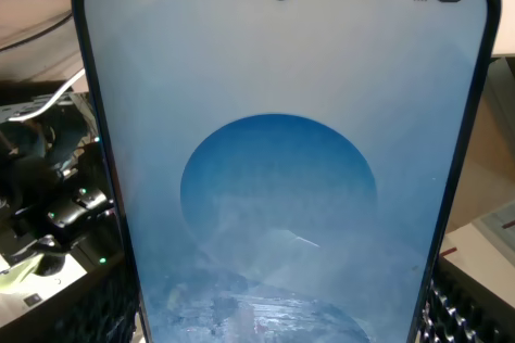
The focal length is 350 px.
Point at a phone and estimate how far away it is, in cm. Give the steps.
Position in the image: (286, 70)
Edge pixels: (103, 147), (465, 150)
Apparent size = √((465 − 103)² + (150 − 147)²) = 362 px
True size ≈ 7.5 cm
Distance from the camera = focal length × true size ÷ apparent size = 350 × 7.5 ÷ 362 = 7.3 cm
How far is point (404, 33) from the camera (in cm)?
6.4
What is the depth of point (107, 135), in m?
0.073
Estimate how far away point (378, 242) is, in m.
0.081
